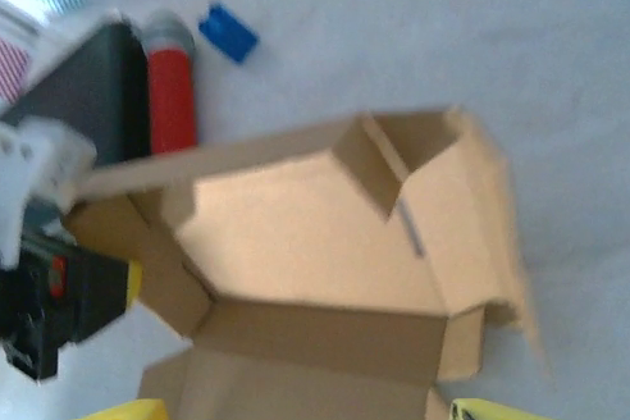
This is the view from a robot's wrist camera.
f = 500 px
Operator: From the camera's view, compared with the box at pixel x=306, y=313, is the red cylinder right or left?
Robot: left
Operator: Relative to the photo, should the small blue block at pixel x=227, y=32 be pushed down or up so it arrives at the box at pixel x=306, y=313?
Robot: down
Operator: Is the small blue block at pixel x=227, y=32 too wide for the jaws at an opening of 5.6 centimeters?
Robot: no
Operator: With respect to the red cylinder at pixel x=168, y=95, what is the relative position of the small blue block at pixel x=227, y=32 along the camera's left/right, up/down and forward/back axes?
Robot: 5.6 centimeters to the right / 4.9 centimeters up / 2.1 centimeters back
